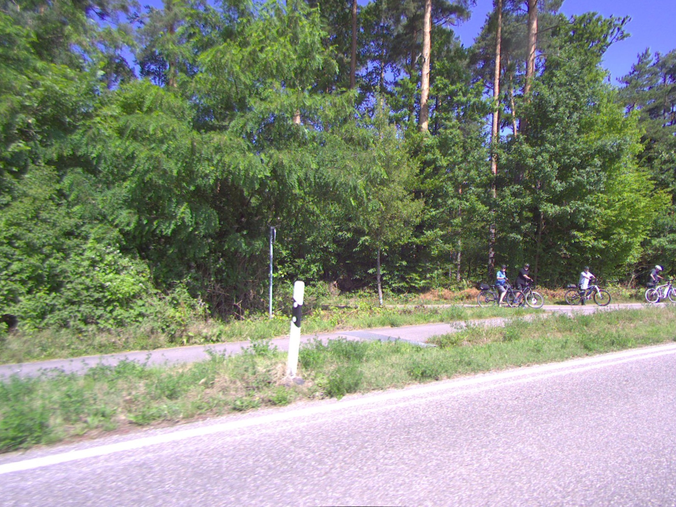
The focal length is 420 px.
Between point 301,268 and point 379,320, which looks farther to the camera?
point 301,268

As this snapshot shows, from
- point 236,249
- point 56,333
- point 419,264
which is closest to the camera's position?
point 56,333

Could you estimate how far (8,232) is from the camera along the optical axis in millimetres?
8114

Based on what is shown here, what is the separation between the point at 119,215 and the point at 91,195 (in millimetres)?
1102

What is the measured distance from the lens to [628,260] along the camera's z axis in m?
22.3

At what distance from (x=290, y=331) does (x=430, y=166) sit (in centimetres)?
1343

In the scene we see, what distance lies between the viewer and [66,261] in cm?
841

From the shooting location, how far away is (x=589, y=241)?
20.3m

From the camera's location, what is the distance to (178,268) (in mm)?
9994

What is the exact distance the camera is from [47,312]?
8.29 meters

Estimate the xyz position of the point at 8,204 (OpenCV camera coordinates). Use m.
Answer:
(-6.10, -0.87, 8.11)

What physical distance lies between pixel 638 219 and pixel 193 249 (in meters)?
23.9

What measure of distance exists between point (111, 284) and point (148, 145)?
2751 millimetres

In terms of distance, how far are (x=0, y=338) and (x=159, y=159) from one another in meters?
4.02

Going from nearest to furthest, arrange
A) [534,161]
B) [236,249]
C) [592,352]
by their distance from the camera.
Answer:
[592,352]
[236,249]
[534,161]

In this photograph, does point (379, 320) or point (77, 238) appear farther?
point (379, 320)

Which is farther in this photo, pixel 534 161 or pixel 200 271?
pixel 534 161

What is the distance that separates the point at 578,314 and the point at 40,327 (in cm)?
1192

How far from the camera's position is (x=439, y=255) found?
21195 mm

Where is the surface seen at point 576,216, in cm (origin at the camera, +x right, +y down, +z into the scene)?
(1081, -161, 1830)

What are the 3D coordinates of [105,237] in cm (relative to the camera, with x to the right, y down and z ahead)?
(-496, -33, 921)

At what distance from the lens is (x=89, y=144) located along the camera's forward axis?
32.0 ft

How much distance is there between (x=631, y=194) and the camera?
61.9 ft
